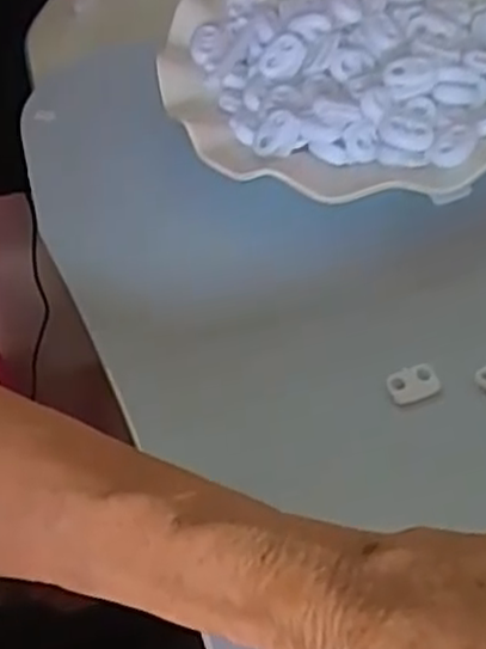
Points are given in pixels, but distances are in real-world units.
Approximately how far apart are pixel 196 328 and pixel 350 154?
10.3cm

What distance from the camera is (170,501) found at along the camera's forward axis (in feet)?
0.78

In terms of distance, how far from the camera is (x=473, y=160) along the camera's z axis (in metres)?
0.36

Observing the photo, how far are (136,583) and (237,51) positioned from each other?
0.852ft

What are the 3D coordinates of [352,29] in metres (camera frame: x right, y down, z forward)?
(0.049, -0.132, 0.404)

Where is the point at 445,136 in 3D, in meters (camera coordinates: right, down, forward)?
(0.082, -0.076, 0.367)

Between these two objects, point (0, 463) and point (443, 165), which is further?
point (443, 165)

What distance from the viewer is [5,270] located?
1458 millimetres

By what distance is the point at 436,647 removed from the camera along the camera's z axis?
0.18 metres

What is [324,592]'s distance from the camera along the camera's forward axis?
0.20 metres

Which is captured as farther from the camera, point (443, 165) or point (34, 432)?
point (443, 165)

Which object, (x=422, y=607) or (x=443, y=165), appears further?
(x=443, y=165)

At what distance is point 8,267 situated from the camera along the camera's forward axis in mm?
1457

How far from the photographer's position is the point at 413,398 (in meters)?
0.32

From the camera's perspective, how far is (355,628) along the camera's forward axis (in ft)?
0.64

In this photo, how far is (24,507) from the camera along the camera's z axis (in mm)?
258

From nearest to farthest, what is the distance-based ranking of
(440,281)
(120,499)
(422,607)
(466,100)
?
1. (422,607)
2. (120,499)
3. (440,281)
4. (466,100)

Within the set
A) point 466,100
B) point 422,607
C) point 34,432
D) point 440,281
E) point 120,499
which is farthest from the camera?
point 466,100

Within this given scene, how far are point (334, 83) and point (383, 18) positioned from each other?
1.68 inches

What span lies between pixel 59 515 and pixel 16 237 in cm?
126.3

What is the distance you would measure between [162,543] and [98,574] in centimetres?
3.1

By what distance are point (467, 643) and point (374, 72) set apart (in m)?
0.27

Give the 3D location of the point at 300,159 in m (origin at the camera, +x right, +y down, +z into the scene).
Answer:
(0.024, -0.070, 0.377)
